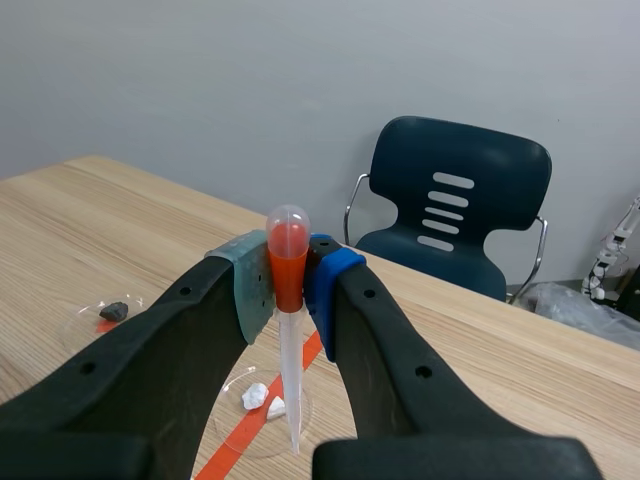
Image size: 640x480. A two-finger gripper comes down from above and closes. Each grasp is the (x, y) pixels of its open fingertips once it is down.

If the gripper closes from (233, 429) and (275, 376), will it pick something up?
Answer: Yes

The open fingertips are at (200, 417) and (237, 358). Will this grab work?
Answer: No

